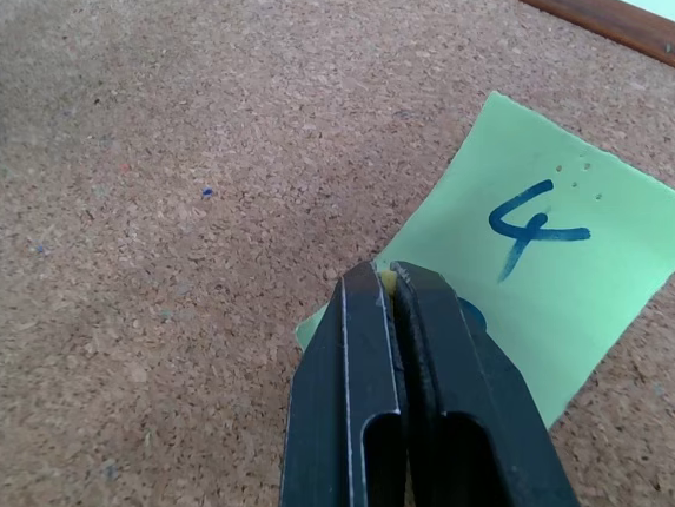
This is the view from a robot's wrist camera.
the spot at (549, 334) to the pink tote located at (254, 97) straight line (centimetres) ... not in view
the light-green square sticky note located at (533, 282) camera range (centimetres) ... 10.1
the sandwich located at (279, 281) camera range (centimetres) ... no sandwich visible
the spot at (67, 463) camera range (centimetres) ... 9.3
